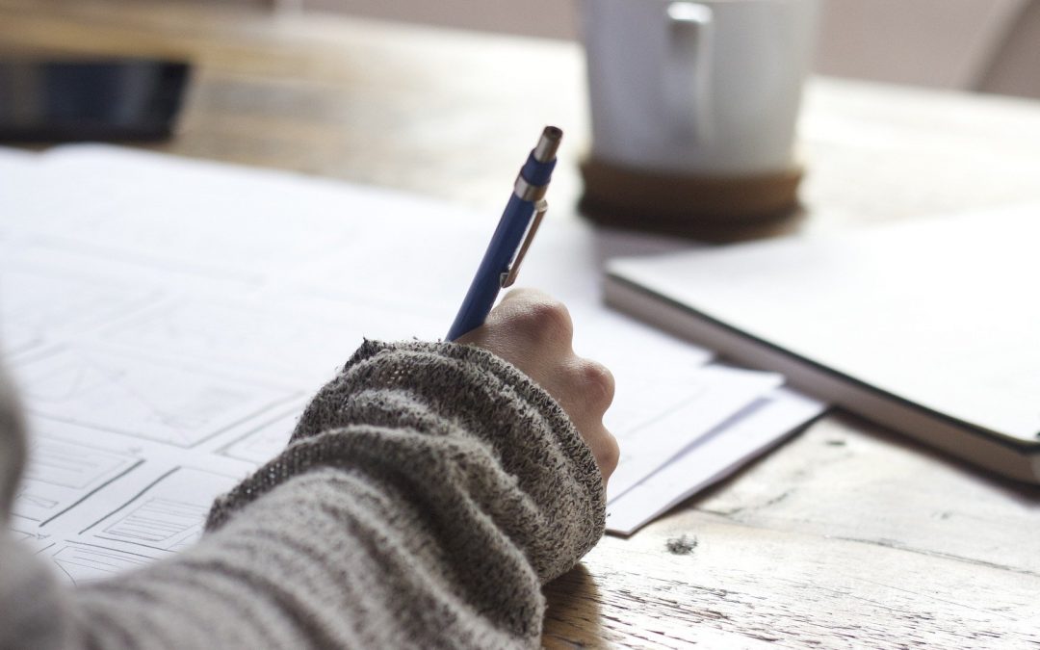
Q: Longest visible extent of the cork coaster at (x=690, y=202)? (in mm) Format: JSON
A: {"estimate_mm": 106}
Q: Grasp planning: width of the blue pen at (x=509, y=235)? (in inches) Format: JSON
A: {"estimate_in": 0.4}
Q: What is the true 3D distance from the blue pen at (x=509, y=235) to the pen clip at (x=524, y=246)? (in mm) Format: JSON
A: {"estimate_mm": 6}
